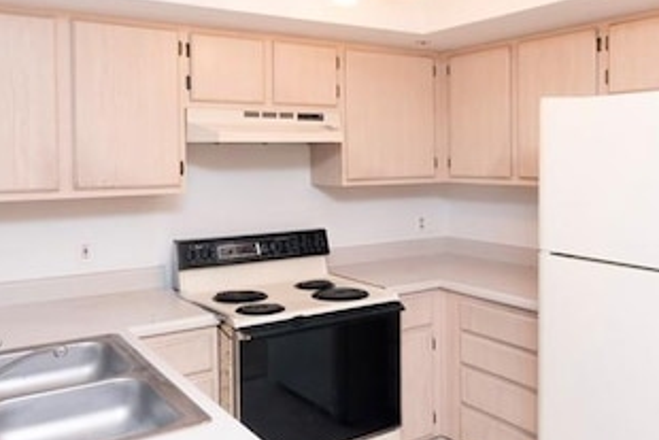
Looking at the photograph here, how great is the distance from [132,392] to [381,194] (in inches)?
83.6

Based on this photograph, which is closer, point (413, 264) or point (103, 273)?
point (103, 273)

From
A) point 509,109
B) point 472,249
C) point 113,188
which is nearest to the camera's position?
point 113,188

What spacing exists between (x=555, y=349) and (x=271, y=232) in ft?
5.07

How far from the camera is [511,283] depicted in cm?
310

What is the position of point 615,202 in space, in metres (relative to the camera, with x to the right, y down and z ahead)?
(0.92, -0.06, 2.06)

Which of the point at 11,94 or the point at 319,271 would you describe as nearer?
the point at 11,94

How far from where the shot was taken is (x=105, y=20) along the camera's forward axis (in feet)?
8.55

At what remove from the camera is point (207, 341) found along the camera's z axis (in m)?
2.60

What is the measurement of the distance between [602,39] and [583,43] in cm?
9

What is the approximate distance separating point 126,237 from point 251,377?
938 millimetres

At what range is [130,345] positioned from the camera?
7.15ft

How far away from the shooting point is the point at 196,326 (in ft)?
8.43

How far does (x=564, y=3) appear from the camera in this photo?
2.44 meters

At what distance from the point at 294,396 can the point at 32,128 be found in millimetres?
1410

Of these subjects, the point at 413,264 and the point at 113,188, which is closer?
the point at 113,188

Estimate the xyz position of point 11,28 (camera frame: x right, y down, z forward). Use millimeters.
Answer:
(-1157, -706, 2437)

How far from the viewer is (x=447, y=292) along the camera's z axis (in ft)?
10.5

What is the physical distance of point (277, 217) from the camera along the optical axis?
3387mm

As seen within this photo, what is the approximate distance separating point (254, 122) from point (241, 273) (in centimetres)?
70

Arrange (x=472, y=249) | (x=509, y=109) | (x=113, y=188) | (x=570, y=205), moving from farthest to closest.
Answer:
1. (x=472, y=249)
2. (x=509, y=109)
3. (x=113, y=188)
4. (x=570, y=205)

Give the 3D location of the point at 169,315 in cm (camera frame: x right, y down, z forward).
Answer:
(-60, 36, 258)

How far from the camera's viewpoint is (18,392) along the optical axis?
209 centimetres
